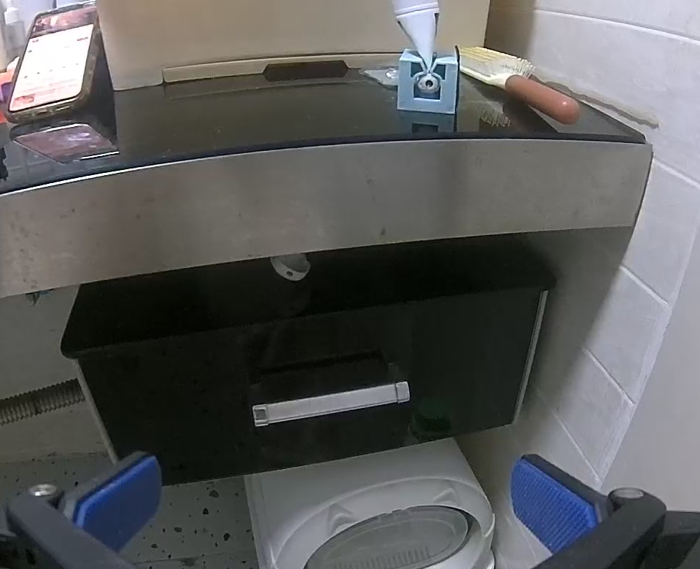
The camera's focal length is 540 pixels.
Can you tell how far pixel column 553, row 448 is from the camera? Round it. 55 centimeters.
Point to the white tube, then give the depth in centimeters. column 417, row 18, 34 centimeters
At which pixel can you see the lit phone, and how far away, in centimeters? column 54, row 65, 42 centimeters
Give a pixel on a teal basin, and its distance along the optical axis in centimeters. Teal basin not visible.
Between the silver bar handle at pixel column 331, row 404 and pixel column 521, row 260, how far is it? Round it. 24 centimeters.
Locate the black drawer with one point. column 313, row 371
